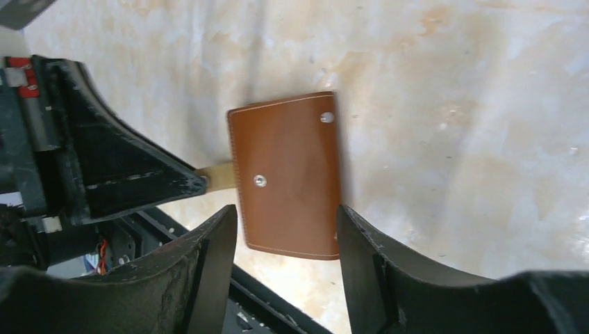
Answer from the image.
The distance from the camera to the spot at x=182, y=37 is 257 mm.
The additional distance from the camera to the spot at x=408, y=65, beyond the spot at x=401, y=288, is 97 mm.
Comparing how far the spot at x=138, y=207 and the spot at x=273, y=280 are from the camera, the nearer is the spot at x=138, y=207.
The spot at x=180, y=42 lies at roughly 259 mm from the camera.
In this image, the depth of the spot at x=496, y=19 is roughly 135 mm.
